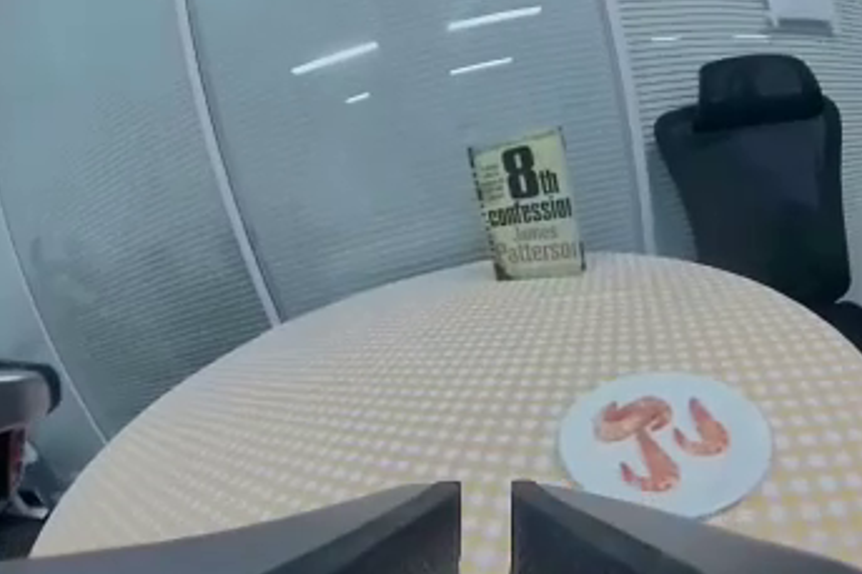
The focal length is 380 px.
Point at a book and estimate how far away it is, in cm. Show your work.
Pixel: (527, 206)
Edges: (484, 217), (573, 200)
Size in pixels = sqrt((573 - 484)**2 + (217 - 200)**2) = 91 px
Actual size ~ 16.2 cm
Depth = focal length * actual size / size in pixels = 380 * 16.2 / 91 = 67.6 cm
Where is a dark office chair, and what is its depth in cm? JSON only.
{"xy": [778, 191], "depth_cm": 80.2}
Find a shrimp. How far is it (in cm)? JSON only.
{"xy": [655, 477], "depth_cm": 22.9}
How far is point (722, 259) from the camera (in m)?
0.884
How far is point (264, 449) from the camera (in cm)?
36.4
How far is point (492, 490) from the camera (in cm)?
26.2
